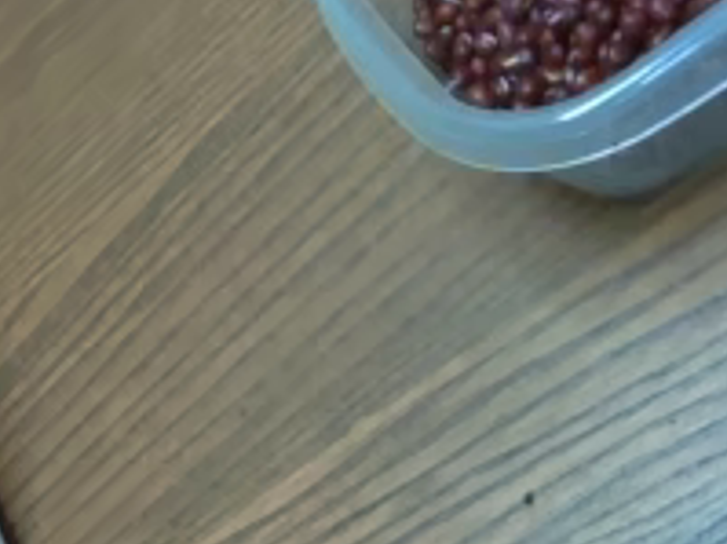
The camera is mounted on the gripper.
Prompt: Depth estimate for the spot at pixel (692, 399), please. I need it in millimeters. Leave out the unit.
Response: 298

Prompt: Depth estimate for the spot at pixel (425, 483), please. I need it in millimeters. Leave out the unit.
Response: 319

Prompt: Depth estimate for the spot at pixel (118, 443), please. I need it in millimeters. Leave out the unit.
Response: 367

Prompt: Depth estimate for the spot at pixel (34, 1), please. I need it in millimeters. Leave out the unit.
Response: 458

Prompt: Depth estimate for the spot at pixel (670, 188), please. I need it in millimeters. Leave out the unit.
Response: 320

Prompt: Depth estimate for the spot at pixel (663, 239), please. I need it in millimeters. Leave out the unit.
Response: 316

